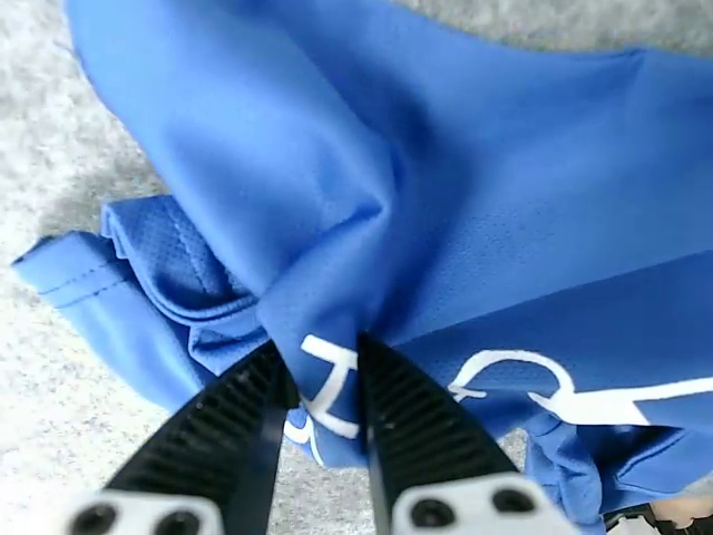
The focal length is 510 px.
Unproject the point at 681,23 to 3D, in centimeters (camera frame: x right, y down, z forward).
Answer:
(7.7, -5.4, 11.5)

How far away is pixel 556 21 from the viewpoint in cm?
11.7

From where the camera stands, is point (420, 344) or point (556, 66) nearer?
point (556, 66)

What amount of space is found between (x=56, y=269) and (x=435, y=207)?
0.375 ft

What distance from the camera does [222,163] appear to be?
0.393 feet

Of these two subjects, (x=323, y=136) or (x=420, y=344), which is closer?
(x=323, y=136)

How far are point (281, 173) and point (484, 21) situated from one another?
5.8cm

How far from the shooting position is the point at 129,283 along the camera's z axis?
0.145 meters

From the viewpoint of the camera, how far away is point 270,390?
10.6 centimetres

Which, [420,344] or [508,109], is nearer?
[508,109]

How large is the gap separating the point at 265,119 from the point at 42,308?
118mm

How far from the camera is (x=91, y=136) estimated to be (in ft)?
0.455

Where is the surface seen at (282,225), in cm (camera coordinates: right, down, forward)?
(-1.5, -0.9, 12.6)

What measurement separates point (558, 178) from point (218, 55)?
0.282 ft

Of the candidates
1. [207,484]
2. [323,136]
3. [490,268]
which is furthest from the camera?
[490,268]

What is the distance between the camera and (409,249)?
0.442ft

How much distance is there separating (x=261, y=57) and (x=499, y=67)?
54 millimetres

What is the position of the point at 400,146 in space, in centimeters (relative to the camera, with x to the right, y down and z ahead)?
(1.4, -2.9, 12.7)

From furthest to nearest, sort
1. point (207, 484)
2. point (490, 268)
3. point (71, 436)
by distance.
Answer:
point (71, 436) → point (490, 268) → point (207, 484)

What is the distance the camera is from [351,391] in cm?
12.3

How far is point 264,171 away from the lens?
0.120 meters

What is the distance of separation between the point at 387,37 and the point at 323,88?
0.019 m

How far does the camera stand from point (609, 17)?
0.380 feet
